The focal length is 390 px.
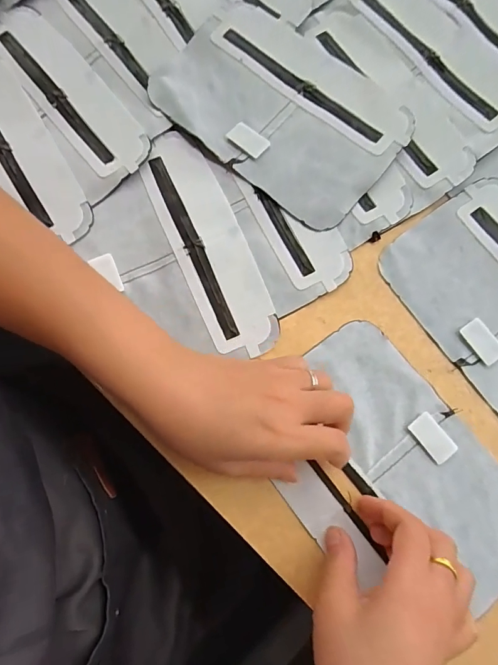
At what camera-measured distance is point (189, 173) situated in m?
0.313

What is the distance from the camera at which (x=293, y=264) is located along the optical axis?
0.991 feet

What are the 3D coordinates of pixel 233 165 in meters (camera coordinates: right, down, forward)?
(-0.013, -0.129, 0.311)

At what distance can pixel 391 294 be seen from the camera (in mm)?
303

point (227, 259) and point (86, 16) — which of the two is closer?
point (227, 259)

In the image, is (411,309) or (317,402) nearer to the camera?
(317,402)

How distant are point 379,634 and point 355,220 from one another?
26.4 centimetres

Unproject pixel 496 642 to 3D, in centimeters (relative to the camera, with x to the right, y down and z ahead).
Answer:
(15.7, 19.7, 24.9)

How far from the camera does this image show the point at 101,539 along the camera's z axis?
322mm

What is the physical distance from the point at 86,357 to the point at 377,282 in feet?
0.706

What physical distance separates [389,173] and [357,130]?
42 millimetres

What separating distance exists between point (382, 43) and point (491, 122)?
0.364 ft

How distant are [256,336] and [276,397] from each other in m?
0.069

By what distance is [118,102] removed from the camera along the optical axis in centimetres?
32.2

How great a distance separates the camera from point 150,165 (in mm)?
314

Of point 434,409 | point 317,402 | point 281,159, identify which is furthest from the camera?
point 281,159

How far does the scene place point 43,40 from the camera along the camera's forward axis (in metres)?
0.331

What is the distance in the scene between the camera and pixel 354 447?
27.2 centimetres

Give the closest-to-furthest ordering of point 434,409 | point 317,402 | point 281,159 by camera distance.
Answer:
point 317,402
point 434,409
point 281,159

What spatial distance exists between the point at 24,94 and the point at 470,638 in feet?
1.598

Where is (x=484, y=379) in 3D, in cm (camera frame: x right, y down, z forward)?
(16.9, 3.4, 28.8)

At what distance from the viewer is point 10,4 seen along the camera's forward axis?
0.338 meters
